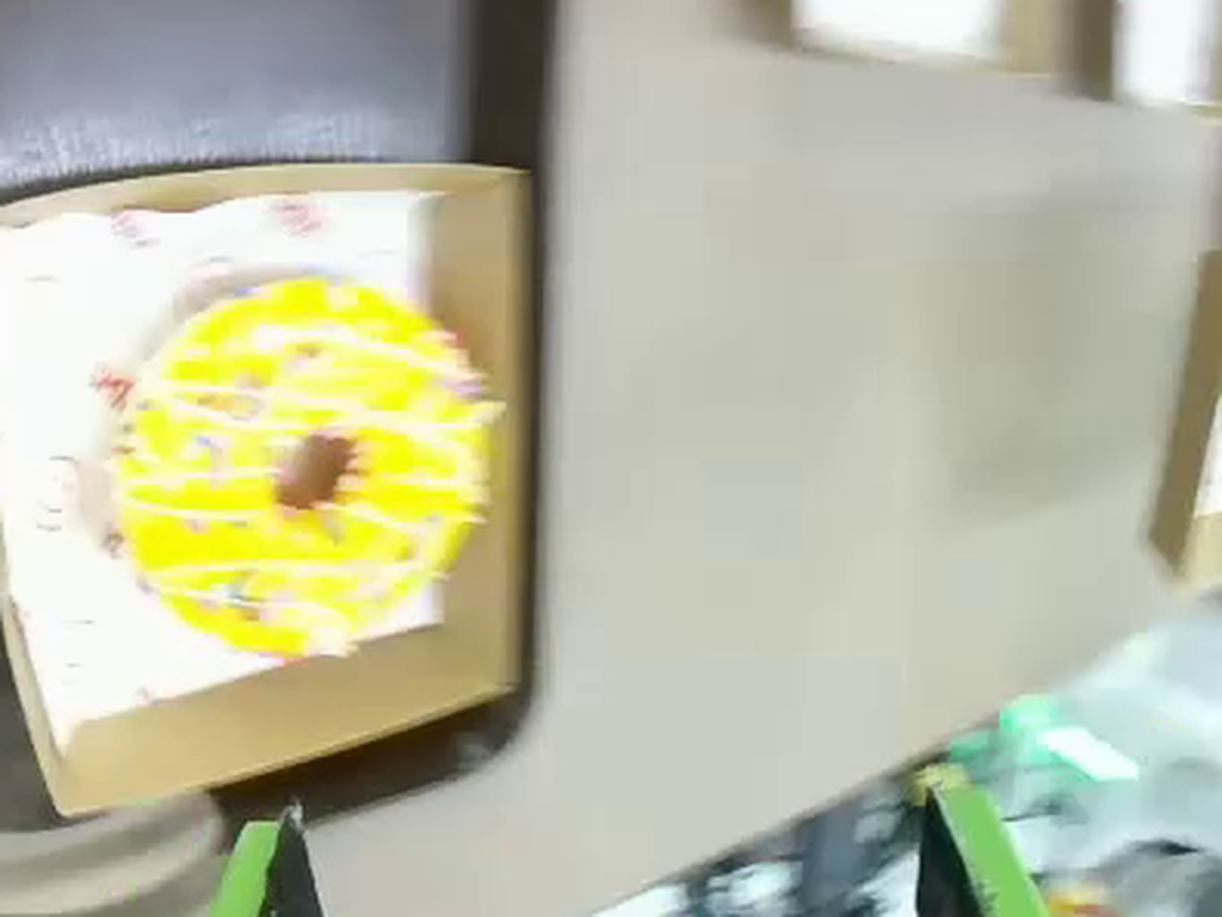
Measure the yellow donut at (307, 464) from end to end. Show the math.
Physical size ≈ 9.1 cm
Edges: (214, 634), (384, 294)
Size in pixels = √((384 − 214)² + (634 − 294)²) = 380 px
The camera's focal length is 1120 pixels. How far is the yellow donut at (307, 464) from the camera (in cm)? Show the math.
Depth = focal length × physical size / size in pixels = 1120 × 9.1 / 380 = 26.8 cm
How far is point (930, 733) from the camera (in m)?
0.529
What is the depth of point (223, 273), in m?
0.251
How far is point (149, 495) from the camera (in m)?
0.235
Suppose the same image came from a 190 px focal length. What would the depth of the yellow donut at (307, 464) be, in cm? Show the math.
Depth = focal length × physical size / size in pixels = 190 × 9.1 / 380 = 4.5 cm
